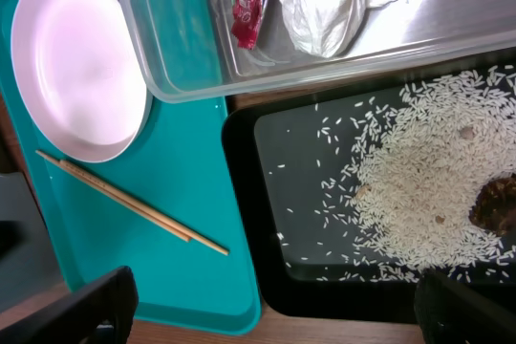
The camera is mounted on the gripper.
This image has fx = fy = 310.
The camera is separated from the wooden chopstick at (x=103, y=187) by 363 millimetres.
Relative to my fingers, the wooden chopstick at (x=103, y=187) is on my left.
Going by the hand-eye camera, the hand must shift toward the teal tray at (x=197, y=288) down.
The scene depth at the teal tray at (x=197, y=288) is 362 millimetres.
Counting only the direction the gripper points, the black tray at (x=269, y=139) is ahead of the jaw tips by 193 millimetres.
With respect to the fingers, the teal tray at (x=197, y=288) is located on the left.
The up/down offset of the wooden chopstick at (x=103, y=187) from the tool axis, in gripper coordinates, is 98 millimetres down.
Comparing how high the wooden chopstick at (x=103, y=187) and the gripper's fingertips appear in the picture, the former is higher.
